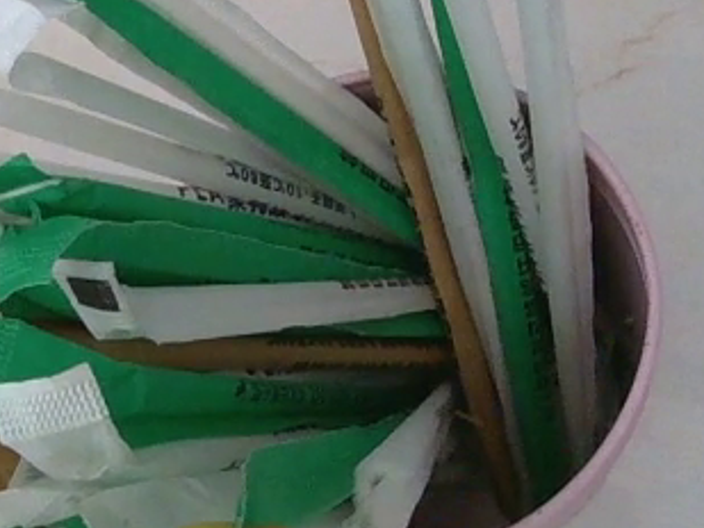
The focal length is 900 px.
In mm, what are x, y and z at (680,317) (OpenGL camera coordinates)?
(108, -18, -317)

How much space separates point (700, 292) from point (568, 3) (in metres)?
0.121

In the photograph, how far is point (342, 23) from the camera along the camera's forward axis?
37.7 cm

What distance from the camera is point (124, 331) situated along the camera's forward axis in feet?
0.386

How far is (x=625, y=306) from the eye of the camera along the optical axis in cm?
19.4

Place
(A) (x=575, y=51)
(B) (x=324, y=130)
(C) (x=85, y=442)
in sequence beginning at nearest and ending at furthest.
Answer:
1. (C) (x=85, y=442)
2. (B) (x=324, y=130)
3. (A) (x=575, y=51)

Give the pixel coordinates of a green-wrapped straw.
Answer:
(306,465)

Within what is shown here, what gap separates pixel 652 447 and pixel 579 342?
0.127 metres

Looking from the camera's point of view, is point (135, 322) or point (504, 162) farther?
point (504, 162)

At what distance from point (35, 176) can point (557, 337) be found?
12.3 centimetres

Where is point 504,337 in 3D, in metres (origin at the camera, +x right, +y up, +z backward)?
(0.033, -0.016, -0.206)

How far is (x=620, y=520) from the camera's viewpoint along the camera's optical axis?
0.305 metres

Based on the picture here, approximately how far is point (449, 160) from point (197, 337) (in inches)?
3.02

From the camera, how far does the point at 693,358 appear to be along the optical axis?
31.3 cm

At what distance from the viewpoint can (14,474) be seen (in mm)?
116

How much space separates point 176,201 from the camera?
5.56 inches

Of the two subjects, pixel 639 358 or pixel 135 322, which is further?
pixel 639 358

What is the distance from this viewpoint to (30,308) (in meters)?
0.114
